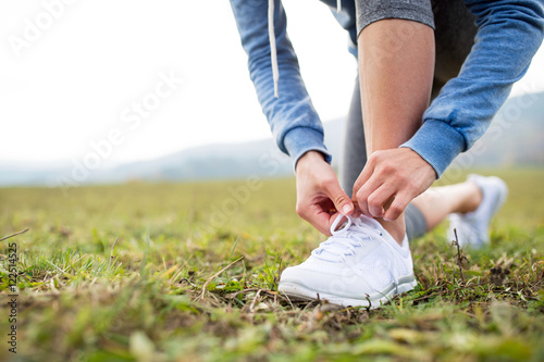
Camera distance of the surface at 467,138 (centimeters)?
65.6 cm
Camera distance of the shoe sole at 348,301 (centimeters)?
60.4 cm
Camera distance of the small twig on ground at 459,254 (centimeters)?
67.8 cm
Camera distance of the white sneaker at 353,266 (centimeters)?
64.2 cm
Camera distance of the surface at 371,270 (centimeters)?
64.9 cm
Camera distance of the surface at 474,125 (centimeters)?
65.7 cm
